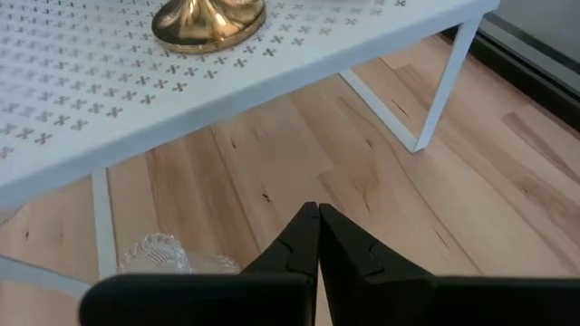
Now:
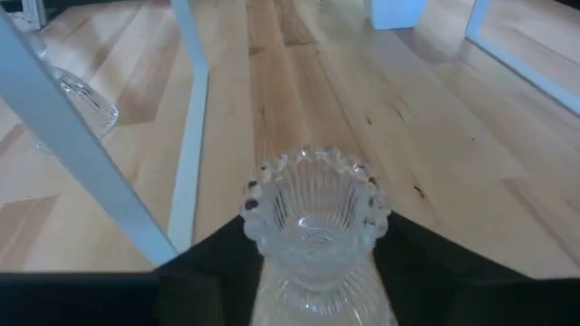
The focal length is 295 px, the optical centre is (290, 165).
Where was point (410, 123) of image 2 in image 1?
[263, 140]
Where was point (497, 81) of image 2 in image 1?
[326, 87]
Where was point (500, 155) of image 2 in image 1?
[319, 155]
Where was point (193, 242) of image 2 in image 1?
[120, 274]
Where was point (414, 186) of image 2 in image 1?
[263, 194]
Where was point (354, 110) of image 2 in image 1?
[223, 135]
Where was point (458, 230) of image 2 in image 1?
[287, 220]
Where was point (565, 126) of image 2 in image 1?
[362, 121]
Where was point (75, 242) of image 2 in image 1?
[31, 299]
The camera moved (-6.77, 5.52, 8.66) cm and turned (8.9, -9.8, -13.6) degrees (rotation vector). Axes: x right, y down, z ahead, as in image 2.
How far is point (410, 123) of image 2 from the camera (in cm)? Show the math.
In image 1: (263, 140)
Lens distortion: small
With the camera's turn undone = (263, 140) rotated by (-8.9, 9.8, 13.6) degrees = (314, 186)
Disparity in x = 314 - 410 = -96 px
Pixels from centre = 314 - 290 = 24 px
Depth = (focal length × move right - pixels from centre × move ahead) / disparity = (295 × (-6.77) - 24 × 8.66) / (-96) = (-1997.15 - 207.84) / (-96) = -2204.99 / (-96) = 23.0 cm
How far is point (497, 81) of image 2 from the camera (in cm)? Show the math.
In image 1: (326, 87)
Lens distortion: small
With the camera's turn undone = (326, 87) rotated by (-8.9, 9.8, 13.6) degrees = (389, 149)
Disparity in x = 389 - 497 = -108 px
Pixels from centre = 389 - 290 = 99 px
Depth = (focal length × move right - pixels from centre × move ahead) / disparity = (295 × (-6.77) - 99 × 8.66) / (-108) = (-1997.15 - 857.34) / (-108) = -2854.49 / (-108) = 26.4 cm
